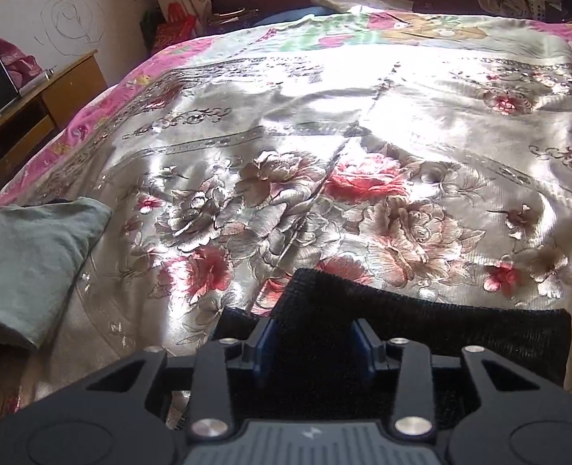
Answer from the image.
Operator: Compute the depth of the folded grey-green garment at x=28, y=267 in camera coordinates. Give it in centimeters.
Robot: ~33.1 cm
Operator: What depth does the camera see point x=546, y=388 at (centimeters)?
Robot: ~5.6 cm
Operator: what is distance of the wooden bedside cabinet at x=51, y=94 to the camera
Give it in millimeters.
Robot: ~1145 mm
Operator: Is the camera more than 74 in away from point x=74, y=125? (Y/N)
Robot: N
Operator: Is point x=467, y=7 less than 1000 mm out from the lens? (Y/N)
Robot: N
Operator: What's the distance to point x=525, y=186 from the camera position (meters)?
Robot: ~0.311 m
